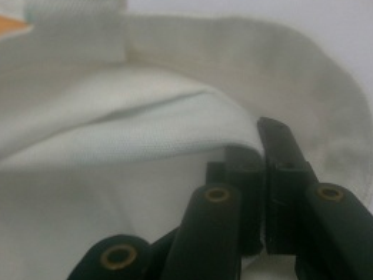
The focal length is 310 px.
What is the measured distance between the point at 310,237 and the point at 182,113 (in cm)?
9.5

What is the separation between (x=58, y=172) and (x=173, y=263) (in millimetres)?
128

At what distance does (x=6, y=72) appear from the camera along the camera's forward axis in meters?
0.16

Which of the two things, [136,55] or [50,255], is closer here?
[50,255]

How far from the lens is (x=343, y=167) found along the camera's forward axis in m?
0.13

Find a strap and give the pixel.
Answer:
(70, 4)

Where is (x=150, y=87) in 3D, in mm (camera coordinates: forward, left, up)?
(160, 18, 27)

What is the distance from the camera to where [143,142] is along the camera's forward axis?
145 mm

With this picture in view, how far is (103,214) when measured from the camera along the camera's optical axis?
0.15 meters

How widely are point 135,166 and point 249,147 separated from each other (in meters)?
0.09

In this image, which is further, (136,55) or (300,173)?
(136,55)

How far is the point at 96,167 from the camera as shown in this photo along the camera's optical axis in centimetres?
16.7

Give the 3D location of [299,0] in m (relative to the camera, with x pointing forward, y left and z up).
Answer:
(0.241, -0.093, 0.115)

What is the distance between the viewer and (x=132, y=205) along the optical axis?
158mm

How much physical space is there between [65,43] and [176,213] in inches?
3.93

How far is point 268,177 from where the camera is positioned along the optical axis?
8.1cm

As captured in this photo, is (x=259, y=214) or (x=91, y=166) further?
(x=91, y=166)

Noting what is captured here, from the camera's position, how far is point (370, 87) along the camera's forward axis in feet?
0.63
